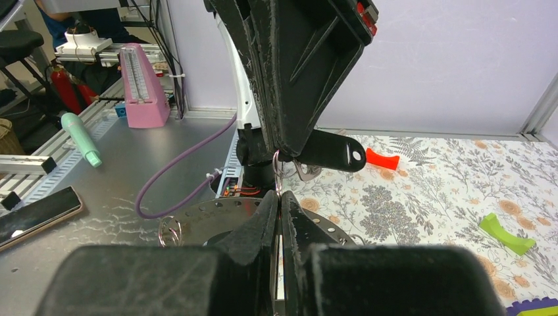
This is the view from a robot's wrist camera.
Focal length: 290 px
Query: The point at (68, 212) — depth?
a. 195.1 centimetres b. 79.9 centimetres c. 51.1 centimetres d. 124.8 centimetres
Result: c. 51.1 centimetres
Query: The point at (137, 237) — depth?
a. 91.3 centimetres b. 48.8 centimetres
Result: b. 48.8 centimetres
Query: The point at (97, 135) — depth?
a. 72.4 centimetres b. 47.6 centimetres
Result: a. 72.4 centimetres
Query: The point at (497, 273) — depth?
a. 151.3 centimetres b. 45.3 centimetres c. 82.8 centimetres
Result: b. 45.3 centimetres
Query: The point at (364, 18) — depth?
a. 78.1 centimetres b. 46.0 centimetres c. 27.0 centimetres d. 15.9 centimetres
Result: d. 15.9 centimetres
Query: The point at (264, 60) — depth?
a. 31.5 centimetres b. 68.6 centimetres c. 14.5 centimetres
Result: c. 14.5 centimetres
